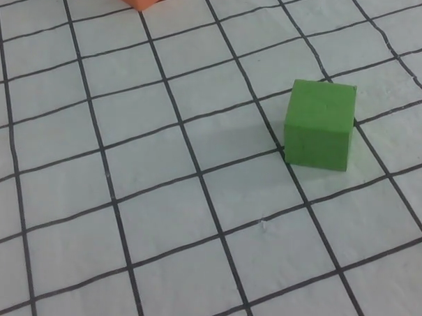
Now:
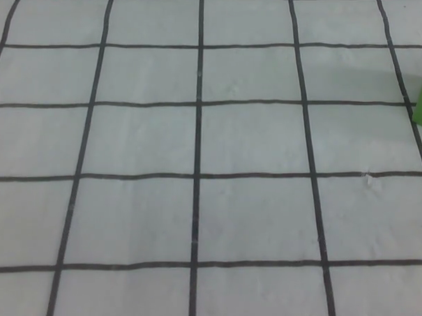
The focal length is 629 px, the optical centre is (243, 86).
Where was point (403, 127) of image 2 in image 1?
[280, 169]
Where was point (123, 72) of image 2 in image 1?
[42, 194]
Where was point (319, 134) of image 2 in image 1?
[217, 197]
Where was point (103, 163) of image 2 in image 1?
[50, 281]
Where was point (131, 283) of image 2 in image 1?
out of view
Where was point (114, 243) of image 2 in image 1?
out of view
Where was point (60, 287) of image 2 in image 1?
out of view
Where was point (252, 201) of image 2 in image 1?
[179, 273]
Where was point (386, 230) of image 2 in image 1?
[285, 262]
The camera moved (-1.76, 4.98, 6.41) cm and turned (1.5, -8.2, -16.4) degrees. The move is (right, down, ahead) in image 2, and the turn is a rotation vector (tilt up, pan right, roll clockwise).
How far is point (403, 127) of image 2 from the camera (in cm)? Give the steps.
Match in image 1: (280, 169)
Lens distortion: small
Corrected for the turn = (280, 169) rotated by (-1.5, 8.2, 16.4) degrees = (343, 207)
Disparity in y = 207 - 127 = 80 px
Pixels from centre = 207 - 86 = 121 px
Depth = (focal length · move down - pixels from centre · move ahead) / disparity = (629 · 4.98 - 121 · 6.41) / 80 = (3132.42 - 775.61) / 80 = 2356.81 / 80 = 29.5 cm
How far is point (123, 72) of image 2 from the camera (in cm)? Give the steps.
Match in image 1: (42, 194)
Lens distortion: small
Corrected for the turn = (42, 194) rotated by (-1.5, 8.2, 16.4) degrees = (112, 160)
Disparity in y = 160 - 72 = 88 px
Pixels from centre = 160 - 86 = 74 px
Depth = (focal length · move down - pixels from centre · move ahead) / disparity = (629 · 4.98 - 74 · 6.41) / 88 = (3132.42 - 474.34) / 88 = 2658.08 / 88 = 30.2 cm
